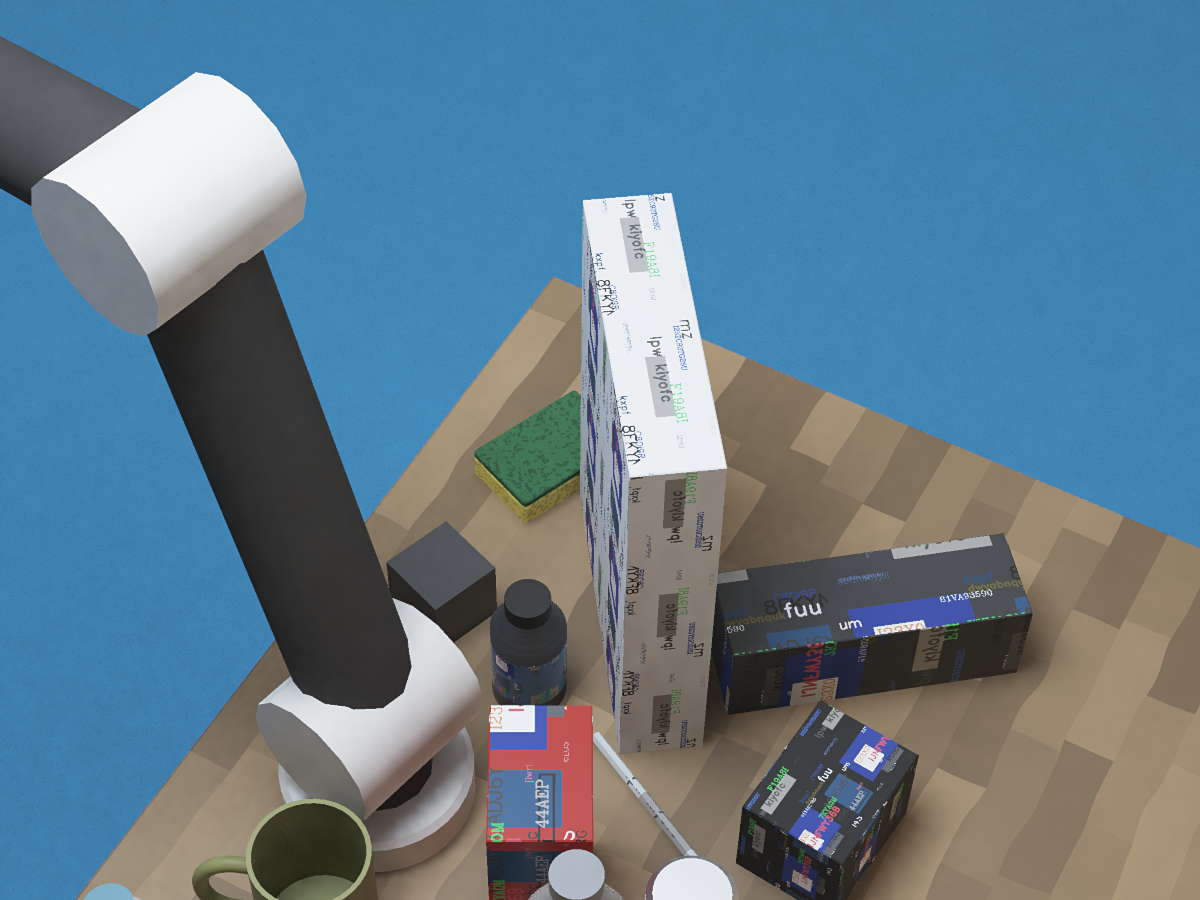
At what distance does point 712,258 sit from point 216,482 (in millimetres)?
1579

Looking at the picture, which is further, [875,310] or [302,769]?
[875,310]

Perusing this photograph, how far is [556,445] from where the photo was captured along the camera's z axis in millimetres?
1686

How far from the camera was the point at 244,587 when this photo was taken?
2.533 meters

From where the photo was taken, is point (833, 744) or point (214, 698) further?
point (214, 698)

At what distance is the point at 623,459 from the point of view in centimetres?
135.5

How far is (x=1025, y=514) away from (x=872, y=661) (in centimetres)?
19.9

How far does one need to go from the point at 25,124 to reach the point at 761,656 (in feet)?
1.903

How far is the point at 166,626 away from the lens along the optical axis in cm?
250.1

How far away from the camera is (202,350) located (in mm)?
1242

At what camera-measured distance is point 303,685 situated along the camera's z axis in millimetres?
1415

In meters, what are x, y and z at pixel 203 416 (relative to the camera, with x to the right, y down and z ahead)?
(-0.211, -0.018, 1.274)

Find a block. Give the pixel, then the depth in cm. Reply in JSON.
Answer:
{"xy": [445, 581], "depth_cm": 158.2}

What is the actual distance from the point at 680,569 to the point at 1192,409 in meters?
1.442

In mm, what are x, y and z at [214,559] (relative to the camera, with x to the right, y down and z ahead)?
(-411, 117, 2555)

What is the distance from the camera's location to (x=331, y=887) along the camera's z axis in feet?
4.902

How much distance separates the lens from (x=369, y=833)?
1.483 metres

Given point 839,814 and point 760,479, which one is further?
point 760,479
